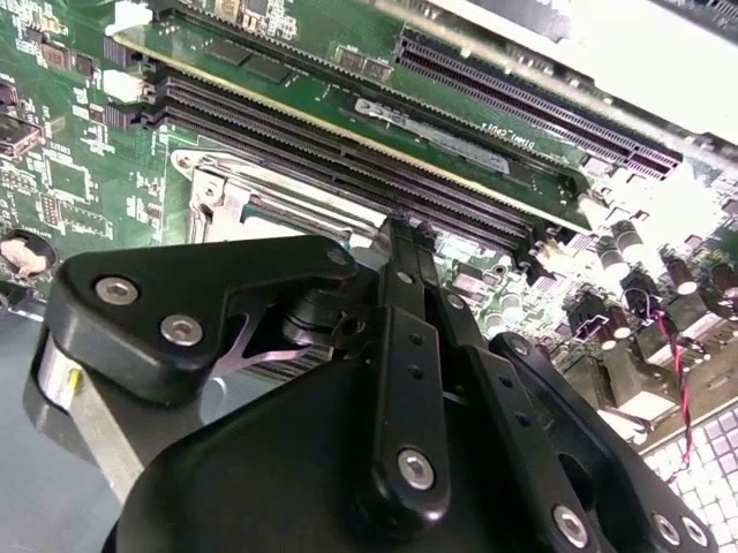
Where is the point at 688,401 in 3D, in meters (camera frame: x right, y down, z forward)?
(0.123, 0.049, 0.173)

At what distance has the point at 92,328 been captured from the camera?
0.066 m

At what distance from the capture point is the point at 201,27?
130 millimetres

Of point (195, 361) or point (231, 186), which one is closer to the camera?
point (195, 361)

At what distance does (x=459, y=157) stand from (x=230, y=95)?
0.077 meters

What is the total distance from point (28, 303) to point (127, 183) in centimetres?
11.0

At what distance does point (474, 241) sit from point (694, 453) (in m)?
0.113

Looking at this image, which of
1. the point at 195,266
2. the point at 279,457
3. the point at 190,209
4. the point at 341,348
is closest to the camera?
the point at 279,457

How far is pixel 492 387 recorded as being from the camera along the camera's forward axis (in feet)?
0.286

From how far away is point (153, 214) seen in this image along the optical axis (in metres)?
0.185

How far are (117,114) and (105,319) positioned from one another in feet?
0.321

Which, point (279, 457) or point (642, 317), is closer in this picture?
point (279, 457)

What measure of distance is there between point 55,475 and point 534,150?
0.226 metres

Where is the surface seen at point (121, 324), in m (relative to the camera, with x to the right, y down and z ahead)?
(-0.036, 0.007, 0.067)

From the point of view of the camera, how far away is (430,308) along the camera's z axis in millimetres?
121

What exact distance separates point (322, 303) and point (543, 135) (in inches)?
3.56

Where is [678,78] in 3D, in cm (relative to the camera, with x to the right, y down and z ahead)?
(4.5, -2.8, 6.5)

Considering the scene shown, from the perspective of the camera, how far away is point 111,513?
0.613 feet

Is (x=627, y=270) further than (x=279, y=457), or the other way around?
(x=627, y=270)

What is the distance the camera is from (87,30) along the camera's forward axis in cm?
14.1

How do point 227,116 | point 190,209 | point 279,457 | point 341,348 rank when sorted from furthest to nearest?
point 190,209 → point 227,116 → point 341,348 → point 279,457

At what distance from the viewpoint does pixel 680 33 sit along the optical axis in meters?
0.062

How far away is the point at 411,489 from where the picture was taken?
0.192 ft
